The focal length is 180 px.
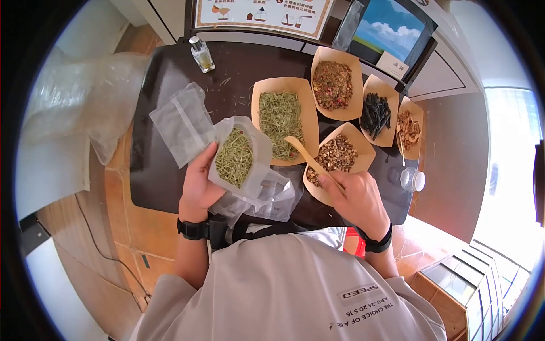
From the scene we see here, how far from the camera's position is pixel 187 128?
0.987ft

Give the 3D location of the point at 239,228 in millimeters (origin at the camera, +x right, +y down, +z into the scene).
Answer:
(-94, 103, 386)

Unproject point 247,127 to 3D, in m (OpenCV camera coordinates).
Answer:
(-0.051, -0.087, 0.254)

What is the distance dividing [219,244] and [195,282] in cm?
10.2

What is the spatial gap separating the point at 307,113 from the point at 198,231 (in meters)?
0.31

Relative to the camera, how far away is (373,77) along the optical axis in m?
0.33

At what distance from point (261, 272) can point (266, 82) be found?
1.066 ft

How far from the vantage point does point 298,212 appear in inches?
15.11

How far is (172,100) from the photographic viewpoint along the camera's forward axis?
28.2 centimetres

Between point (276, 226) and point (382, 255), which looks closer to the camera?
point (382, 255)

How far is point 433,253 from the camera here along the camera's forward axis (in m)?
1.62

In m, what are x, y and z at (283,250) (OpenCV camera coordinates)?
(0.006, 0.110, 0.273)

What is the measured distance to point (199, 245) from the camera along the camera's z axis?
1.019ft

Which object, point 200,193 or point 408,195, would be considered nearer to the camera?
point 200,193

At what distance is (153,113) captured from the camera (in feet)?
0.90

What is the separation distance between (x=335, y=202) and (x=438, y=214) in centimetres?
164.5

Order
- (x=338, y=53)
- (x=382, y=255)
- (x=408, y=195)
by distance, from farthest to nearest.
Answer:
(x=408, y=195) > (x=338, y=53) > (x=382, y=255)

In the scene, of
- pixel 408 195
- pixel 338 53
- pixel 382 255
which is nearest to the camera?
pixel 382 255

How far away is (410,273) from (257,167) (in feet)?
7.99

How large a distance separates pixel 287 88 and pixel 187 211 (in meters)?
0.31

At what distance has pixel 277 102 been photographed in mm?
319

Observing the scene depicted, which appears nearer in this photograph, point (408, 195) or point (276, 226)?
point (276, 226)

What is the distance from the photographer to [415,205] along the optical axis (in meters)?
1.29
